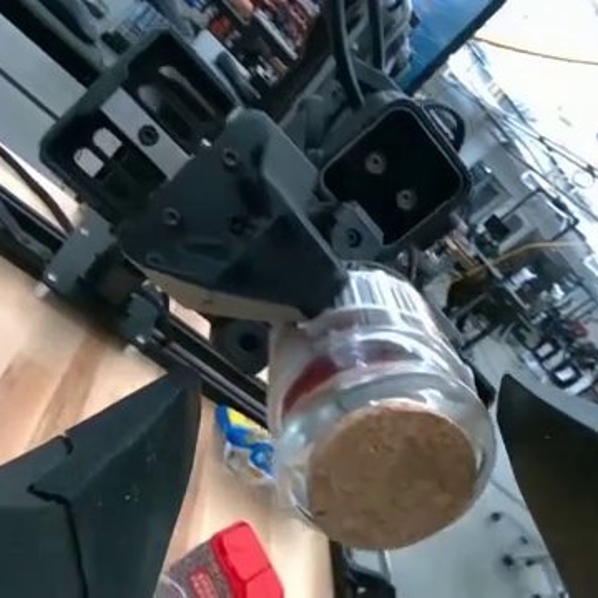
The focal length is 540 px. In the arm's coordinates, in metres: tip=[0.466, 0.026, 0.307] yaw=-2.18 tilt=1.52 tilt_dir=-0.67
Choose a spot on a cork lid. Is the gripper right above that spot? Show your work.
Cork lid: pixel (401, 470)
Where the gripper would land: (354, 393)
Error right in the picture: about 0.005 m
Error up in the picture: about -0.021 m
Picture right, in the arm's axes = (cos(yaw), sin(yaw)) = (cos(-2.18), sin(-2.18)) = (-0.572, -0.820)
Picture up, in the arm's axes = (-sin(yaw), cos(yaw)) = (0.820, -0.572)
Move = error right * picture right + error up * picture up = 0.005 * (-0.572, -0.820) + (-0.021) * (0.820, -0.572) = (-0.020, 0.008) m
Goal = tip + move = (0.466, 0.026) + (-0.020, 0.008) = (0.446, 0.034) m
Length of the move = sqrt((-0.020)^2 + 0.008^2) = 0.022 m
Lined up (within 0.02 m)? 0.022 >= 0.02, so no
